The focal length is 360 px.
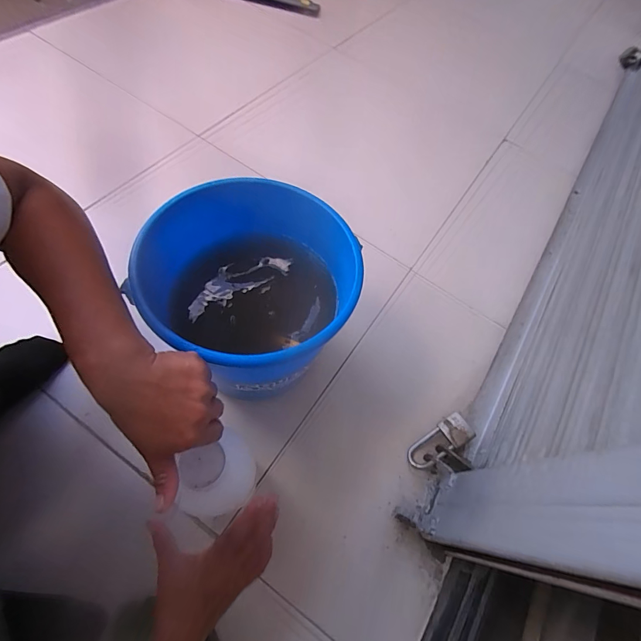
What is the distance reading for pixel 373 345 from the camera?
68.9 centimetres

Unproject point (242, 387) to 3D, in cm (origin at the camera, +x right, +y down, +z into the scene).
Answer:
(-10.7, 9.1, 48.5)

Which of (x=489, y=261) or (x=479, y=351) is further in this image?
(x=489, y=261)

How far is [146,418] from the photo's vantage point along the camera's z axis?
0.272 metres

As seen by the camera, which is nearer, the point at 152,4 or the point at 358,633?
the point at 358,633

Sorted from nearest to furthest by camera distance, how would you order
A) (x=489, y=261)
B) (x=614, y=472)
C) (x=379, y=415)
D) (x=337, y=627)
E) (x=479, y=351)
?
(x=614, y=472) → (x=337, y=627) → (x=379, y=415) → (x=479, y=351) → (x=489, y=261)

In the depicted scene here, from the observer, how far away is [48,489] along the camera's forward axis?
488mm

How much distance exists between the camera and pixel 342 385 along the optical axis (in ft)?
2.096

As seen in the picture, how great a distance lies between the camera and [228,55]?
1.249 metres

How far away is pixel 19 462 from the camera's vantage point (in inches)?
19.38

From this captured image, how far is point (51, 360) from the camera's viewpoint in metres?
0.581

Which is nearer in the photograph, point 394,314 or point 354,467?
point 354,467

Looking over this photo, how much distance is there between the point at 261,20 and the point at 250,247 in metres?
1.208

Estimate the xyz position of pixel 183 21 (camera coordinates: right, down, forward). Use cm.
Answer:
(-47.8, -104.4, 124.1)

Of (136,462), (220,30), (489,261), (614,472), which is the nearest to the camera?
(614,472)

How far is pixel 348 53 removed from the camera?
1.153 metres

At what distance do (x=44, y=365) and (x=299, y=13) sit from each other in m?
1.365

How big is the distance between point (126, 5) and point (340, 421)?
151.6cm

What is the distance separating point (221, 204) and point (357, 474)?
464 mm

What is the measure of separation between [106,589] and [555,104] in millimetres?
1740

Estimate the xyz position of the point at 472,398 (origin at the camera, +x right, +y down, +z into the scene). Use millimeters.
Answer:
(278, 142, 649)

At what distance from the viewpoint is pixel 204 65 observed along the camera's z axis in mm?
1269

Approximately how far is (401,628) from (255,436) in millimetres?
328
